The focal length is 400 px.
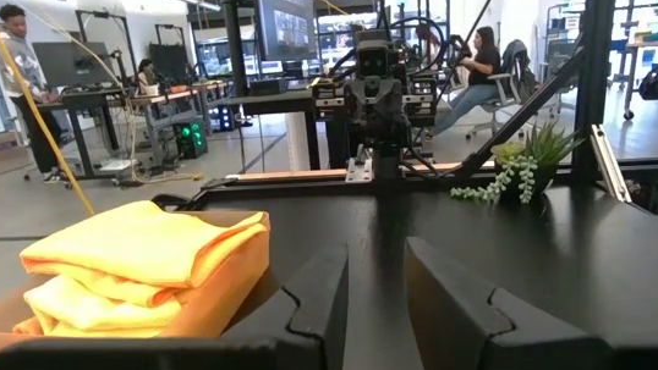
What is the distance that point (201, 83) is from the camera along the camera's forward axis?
5.034 meters

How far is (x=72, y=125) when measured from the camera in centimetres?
404.4

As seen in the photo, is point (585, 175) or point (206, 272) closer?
point (206, 272)

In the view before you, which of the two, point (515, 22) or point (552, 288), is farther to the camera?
point (515, 22)

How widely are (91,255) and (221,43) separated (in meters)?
5.243

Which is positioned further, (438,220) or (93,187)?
(93,187)

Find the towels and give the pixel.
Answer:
[130, 265]

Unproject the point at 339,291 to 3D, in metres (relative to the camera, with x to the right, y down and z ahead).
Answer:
(0.002, 0.020, 0.076)

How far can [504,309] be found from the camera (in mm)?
65

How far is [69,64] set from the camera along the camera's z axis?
12.889ft

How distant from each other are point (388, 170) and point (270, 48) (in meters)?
0.649

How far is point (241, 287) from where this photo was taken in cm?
42.5

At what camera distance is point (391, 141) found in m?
0.737

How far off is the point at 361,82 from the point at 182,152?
15.691 feet

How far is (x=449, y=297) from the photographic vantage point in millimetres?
72

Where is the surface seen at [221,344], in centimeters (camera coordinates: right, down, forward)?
(-0.9, 1.4, 3.5)

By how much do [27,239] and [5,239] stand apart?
190 mm

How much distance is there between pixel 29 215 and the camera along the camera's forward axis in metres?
3.430
